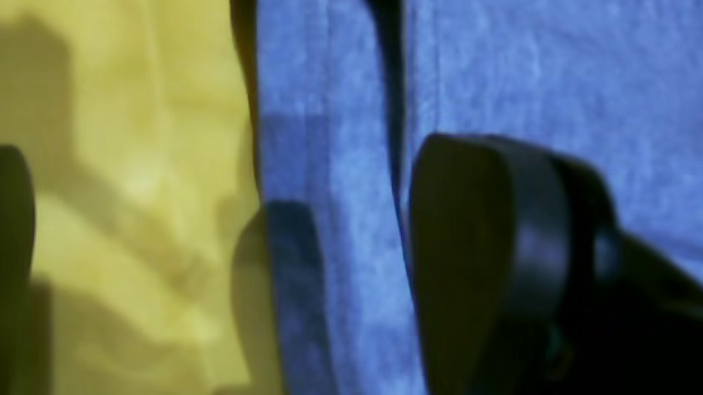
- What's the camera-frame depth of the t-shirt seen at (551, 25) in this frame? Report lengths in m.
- About 0.196 metres.
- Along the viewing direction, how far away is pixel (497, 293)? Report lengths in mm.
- Approximately 76 millimetres.
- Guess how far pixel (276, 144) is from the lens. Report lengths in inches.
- Around 6.6 inches.
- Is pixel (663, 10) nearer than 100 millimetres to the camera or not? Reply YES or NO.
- NO
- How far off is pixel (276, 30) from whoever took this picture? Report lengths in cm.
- Roughly 16.6 centimetres from the viewpoint.
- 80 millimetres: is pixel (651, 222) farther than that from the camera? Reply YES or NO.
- YES
